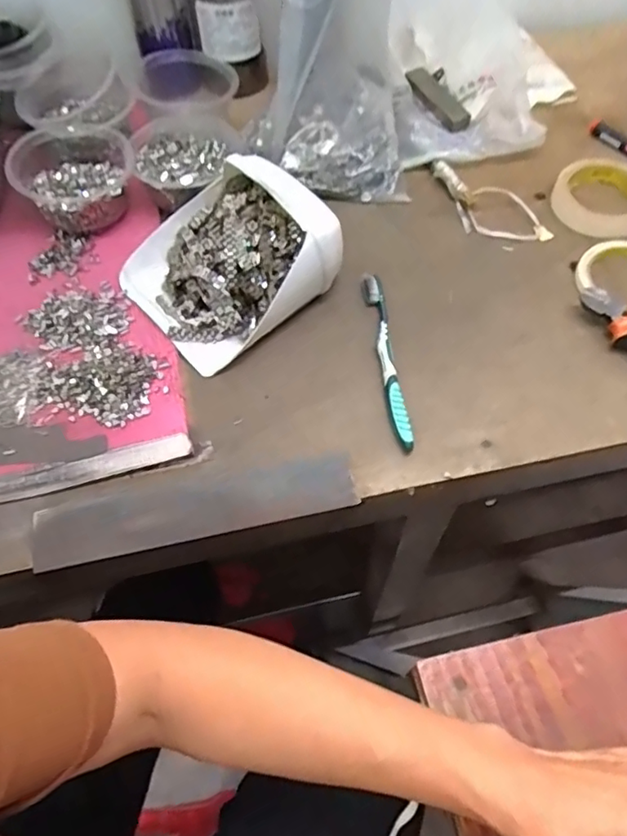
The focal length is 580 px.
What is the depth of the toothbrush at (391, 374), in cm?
51.7
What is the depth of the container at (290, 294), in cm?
53.2
